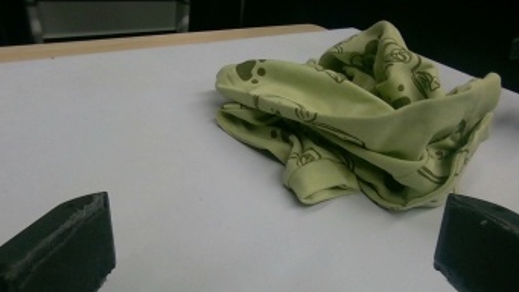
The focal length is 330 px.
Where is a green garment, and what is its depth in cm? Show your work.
Location: (355, 145)
Endpoints: (225, 103), (491, 122)
Size in pixels = √((491 - 225)² + (122 - 103)²) = 267 px
True size ≈ 19.5 cm
Distance from the camera = focal length · true size / size in pixels = 330 · 19.5 / 267 = 24.1 cm
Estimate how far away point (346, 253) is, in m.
0.20
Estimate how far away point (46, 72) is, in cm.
31.1
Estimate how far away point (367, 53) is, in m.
0.32
